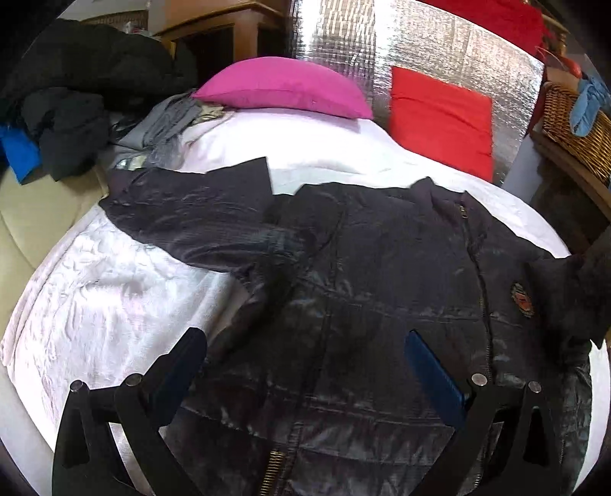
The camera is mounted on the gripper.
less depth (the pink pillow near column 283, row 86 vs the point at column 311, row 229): point at column 311, row 229
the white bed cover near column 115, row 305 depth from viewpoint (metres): 0.205
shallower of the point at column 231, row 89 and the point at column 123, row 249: point at column 123, row 249
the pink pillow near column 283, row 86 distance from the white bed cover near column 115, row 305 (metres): 0.573
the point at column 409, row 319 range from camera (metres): 0.202
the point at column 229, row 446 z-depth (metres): 0.124
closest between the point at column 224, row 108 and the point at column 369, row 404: point at column 369, row 404
